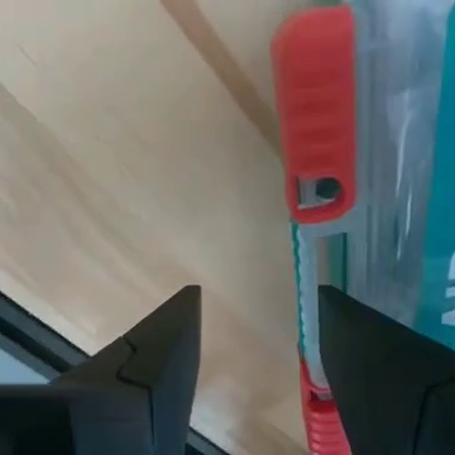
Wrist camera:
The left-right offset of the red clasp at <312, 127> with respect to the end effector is 1 cm right.
